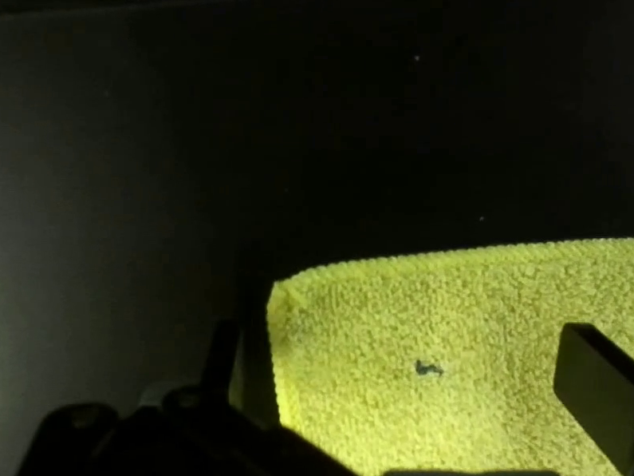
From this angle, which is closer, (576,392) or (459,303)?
(576,392)

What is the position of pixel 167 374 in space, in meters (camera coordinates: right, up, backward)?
(-0.045, -0.041, -0.170)

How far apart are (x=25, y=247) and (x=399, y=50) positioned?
0.12 metres

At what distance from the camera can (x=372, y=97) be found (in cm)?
16.7

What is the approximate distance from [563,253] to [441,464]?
77 millimetres

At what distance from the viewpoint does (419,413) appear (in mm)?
183

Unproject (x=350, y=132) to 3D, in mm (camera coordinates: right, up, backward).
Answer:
(9, 30, -168)

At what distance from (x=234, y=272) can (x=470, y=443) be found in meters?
0.09

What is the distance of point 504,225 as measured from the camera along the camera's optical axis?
0.590ft

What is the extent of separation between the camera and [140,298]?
165 millimetres

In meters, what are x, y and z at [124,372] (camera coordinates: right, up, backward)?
(-0.057, -0.040, -0.168)

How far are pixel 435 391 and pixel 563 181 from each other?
0.07 metres

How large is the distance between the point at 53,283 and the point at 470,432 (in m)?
0.14

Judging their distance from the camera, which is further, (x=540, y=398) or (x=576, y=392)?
(x=540, y=398)

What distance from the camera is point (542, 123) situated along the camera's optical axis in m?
0.18

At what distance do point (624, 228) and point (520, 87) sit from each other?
0.06 metres

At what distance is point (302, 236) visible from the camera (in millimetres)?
170

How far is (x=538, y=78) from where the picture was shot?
0.17m

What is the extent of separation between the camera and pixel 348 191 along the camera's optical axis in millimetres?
170

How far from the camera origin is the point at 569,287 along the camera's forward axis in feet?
0.60

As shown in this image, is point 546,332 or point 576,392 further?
point 546,332
